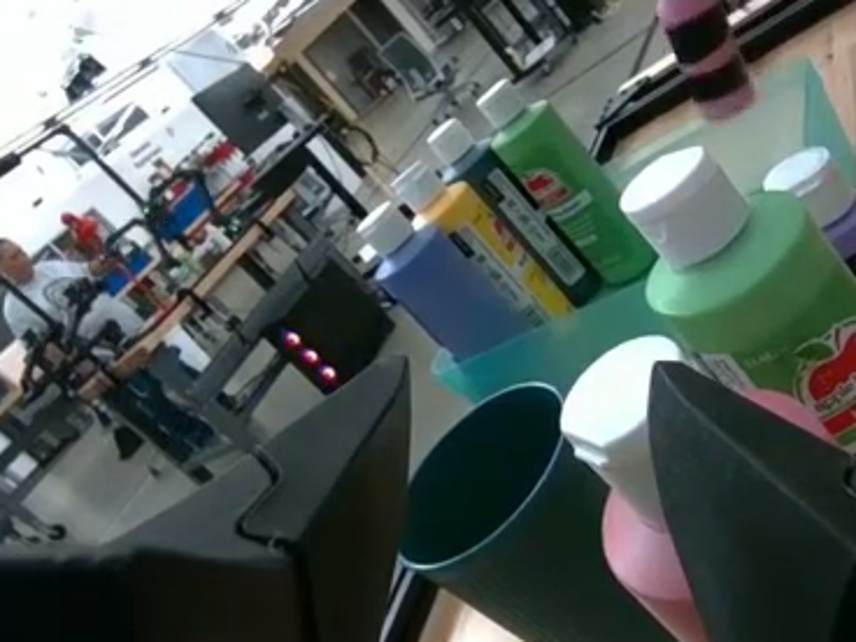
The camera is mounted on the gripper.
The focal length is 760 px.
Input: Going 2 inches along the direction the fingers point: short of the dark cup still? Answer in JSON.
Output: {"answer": true}
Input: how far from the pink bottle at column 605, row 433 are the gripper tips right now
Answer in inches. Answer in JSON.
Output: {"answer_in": 0.9}
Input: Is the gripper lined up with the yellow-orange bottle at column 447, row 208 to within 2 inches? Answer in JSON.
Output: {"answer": false}
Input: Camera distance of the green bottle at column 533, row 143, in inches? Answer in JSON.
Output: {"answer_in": 19.6}
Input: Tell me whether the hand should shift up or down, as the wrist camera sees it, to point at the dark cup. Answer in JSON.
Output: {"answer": "down"}
